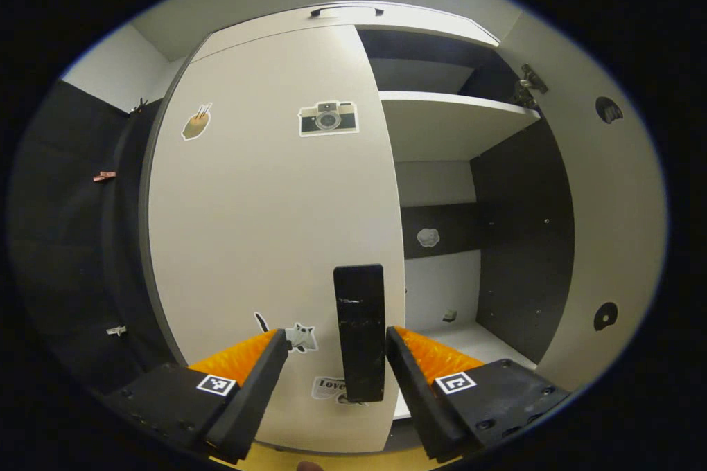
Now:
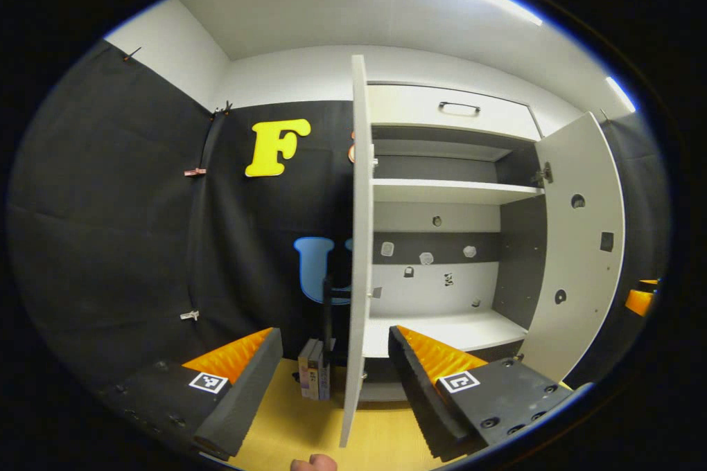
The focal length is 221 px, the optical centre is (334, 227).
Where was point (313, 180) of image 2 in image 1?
hidden
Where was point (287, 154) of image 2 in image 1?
hidden
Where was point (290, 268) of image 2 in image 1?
hidden
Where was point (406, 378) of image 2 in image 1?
on the gripper
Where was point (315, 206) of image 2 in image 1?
hidden
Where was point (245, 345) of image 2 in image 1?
on the gripper
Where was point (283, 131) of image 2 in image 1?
hidden
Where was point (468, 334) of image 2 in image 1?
hidden
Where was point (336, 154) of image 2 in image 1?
hidden
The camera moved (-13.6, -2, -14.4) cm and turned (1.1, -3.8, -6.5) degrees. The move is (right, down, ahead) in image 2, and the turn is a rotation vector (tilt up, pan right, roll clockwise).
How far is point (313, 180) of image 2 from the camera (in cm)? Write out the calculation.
Same point in image 1: hidden, so can't triangulate
Estimated depth ≈ 74.1 cm
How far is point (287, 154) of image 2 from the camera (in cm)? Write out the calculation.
Same point in image 1: hidden, so can't triangulate
Estimated depth ≈ 76.5 cm
